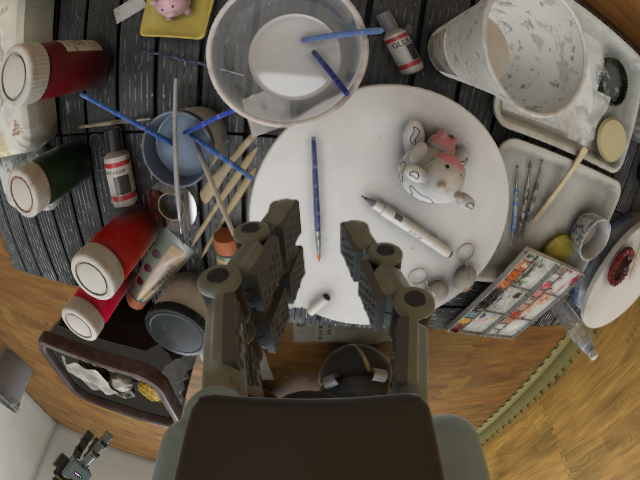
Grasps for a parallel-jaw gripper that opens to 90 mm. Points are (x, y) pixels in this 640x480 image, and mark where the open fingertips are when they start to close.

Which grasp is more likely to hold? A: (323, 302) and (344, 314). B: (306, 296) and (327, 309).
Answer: B

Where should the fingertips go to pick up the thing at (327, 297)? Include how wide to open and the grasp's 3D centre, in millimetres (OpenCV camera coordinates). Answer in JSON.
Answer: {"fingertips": [[307, 295], [328, 308]], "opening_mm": 33, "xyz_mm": [-2, 75, 358]}

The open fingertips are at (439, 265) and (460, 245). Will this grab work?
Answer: No

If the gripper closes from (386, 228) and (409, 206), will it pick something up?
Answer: Yes

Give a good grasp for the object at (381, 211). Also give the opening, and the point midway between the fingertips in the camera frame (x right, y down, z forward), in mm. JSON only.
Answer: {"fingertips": [[399, 237], [419, 213]], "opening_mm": 34, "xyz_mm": [94, -15, 304]}

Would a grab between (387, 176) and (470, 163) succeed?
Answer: Yes

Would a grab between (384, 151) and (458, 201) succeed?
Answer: Yes

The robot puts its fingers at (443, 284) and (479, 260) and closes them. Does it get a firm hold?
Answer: No

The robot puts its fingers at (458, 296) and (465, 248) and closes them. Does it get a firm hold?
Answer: Yes

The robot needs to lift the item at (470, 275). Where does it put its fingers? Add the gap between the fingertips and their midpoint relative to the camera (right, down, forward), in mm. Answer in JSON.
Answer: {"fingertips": [[458, 294], [468, 251]], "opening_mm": 67, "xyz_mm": [175, 42, 337]}

